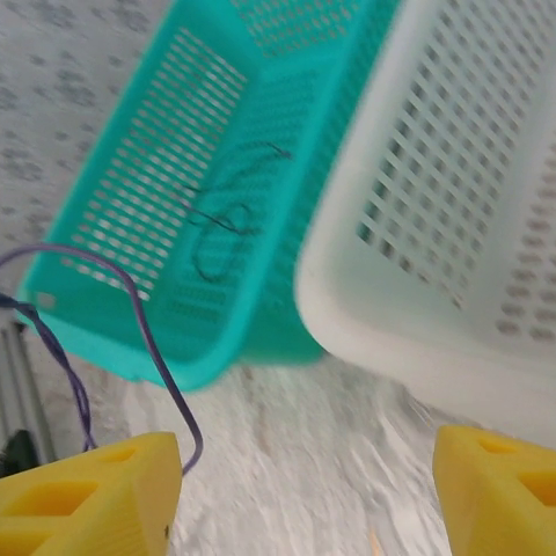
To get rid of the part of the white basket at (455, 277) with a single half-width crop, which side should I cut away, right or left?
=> right
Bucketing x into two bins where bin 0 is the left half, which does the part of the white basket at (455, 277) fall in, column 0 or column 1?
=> column 1
